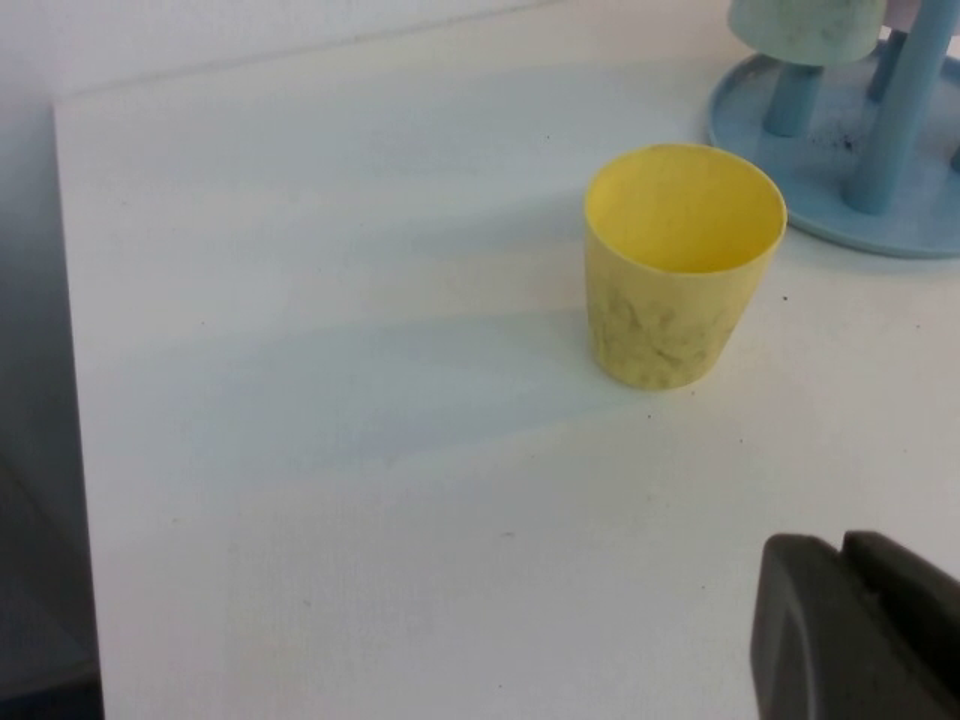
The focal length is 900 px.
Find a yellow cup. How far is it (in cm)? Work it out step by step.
Location: (684, 218)
Edges: (605, 369), (718, 149)
Size in the image = sqrt((718 - 605)^2 + (369 - 149)^2) = 247 px
Actual size: about 10.5 cm
Depth = focal length * actual size / size in the image = 900 * 10.5 / 247 = 38.3 cm
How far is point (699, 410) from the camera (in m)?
0.404
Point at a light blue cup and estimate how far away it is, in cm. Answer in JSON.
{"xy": [795, 30], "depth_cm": 45.9}
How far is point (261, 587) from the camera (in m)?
0.354
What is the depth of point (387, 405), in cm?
40.9
